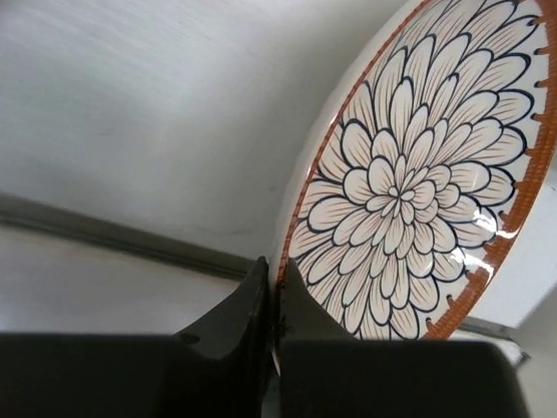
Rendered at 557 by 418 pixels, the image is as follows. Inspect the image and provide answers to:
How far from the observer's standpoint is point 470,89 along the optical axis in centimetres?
19.2

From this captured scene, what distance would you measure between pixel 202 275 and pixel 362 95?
115 millimetres

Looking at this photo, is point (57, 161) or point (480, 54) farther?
point (480, 54)

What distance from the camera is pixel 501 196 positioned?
226 mm

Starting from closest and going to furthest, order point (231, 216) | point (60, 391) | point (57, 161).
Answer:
1. point (60, 391)
2. point (57, 161)
3. point (231, 216)

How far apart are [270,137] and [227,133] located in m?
0.020

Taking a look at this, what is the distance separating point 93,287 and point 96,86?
3.53 inches

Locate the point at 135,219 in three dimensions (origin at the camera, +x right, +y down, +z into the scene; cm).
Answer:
(-6.2, 0.4, 17.4)

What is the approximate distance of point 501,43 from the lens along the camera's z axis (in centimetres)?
18.1

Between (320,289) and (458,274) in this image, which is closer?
(320,289)

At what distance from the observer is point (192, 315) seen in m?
0.210

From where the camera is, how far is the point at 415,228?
215 mm

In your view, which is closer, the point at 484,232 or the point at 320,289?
the point at 320,289

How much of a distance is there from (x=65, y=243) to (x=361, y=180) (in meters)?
0.131

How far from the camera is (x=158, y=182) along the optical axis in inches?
6.67

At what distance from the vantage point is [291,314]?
90 mm

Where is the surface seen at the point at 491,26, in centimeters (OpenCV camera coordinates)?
(9.6, -8.2, 17.5)

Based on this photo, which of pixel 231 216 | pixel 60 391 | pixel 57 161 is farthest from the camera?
pixel 231 216

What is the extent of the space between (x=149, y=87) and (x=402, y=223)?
0.140 metres

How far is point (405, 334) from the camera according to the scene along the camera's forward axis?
21.8 cm

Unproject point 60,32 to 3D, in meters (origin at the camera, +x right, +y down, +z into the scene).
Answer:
(-0.070, -0.057, 0.131)

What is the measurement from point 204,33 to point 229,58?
0.013 m

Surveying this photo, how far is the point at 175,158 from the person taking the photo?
6.58 inches
